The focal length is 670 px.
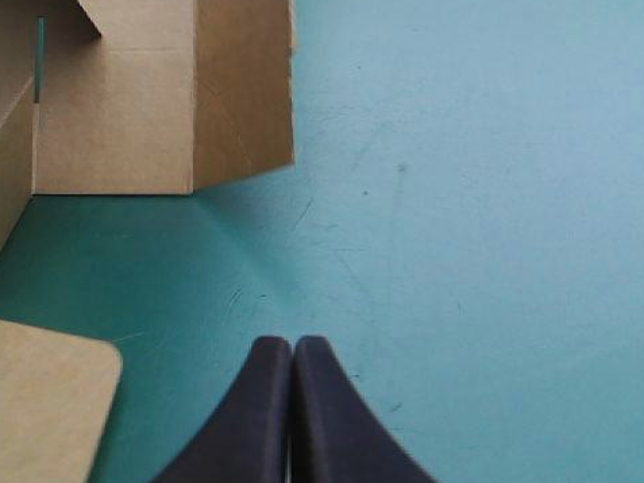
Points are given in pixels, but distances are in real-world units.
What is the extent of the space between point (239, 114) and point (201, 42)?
77mm

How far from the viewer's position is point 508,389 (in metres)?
0.317

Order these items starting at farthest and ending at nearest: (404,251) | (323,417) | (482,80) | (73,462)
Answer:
(482,80) > (404,251) > (73,462) > (323,417)

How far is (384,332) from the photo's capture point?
340 mm

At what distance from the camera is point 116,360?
0.318 m

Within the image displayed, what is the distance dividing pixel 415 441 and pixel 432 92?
306mm

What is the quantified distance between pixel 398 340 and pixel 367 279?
44mm

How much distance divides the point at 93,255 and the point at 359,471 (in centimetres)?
32.8

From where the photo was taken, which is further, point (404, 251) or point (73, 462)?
point (404, 251)

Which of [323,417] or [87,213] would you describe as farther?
[87,213]

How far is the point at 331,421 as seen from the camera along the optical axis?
3.54 inches

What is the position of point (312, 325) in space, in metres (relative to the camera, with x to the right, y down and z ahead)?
(-0.005, 0.043, 0.342)

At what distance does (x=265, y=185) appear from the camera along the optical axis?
1.409 feet

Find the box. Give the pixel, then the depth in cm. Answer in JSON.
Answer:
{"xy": [111, 120], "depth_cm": 42.9}

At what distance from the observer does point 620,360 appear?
332mm

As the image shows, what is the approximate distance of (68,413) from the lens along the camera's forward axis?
296 millimetres

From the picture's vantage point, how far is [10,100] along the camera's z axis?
0.391 m

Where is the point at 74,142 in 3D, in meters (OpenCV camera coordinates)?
(-0.161, -0.065, 0.426)
